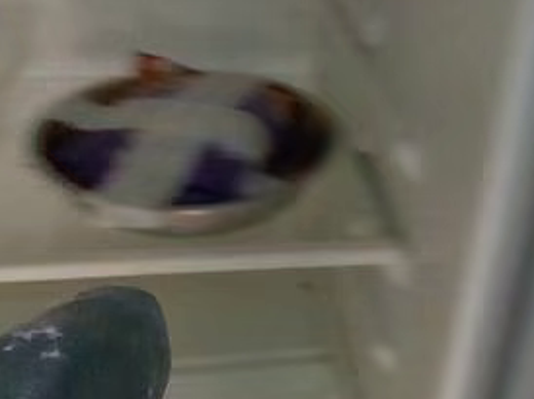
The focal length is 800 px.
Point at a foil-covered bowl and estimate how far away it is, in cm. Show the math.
Position in the image: (184, 148)
Edges: (39, 120), (309, 177)
Span in the image = sqrt((309 - 39)^2 + (177 - 120)^2) = 276 px
True span: about 15.1 cm
Distance from the camera = focal length * true span / span in the image = 800 * 15.1 / 276 = 43.8 cm
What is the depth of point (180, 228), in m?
0.38
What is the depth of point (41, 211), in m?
0.40
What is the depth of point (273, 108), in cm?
45.1
